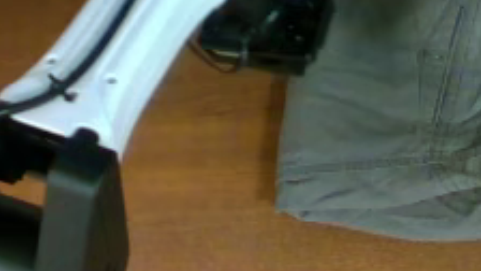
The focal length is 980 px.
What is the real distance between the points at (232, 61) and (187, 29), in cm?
21.1
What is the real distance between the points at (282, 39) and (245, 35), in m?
0.032
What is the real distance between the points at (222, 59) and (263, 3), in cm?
9.2
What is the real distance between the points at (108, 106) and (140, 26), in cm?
5.8
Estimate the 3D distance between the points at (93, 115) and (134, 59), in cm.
4.3
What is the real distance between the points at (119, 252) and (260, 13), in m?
0.256
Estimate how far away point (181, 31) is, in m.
0.572
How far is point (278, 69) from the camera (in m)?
0.784
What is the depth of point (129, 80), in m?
0.518
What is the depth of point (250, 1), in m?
0.712
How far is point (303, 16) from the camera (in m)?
0.772
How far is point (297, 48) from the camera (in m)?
0.761
